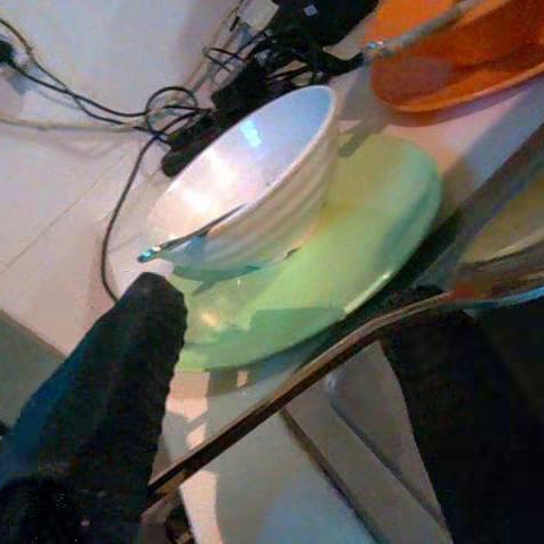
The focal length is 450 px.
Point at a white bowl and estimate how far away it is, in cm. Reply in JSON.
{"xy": [270, 164], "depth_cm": 34.5}
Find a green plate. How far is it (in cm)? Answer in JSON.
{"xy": [249, 314], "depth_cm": 29.0}
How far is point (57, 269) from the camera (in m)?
0.773
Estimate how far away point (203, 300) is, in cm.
33.9
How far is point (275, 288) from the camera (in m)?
0.291
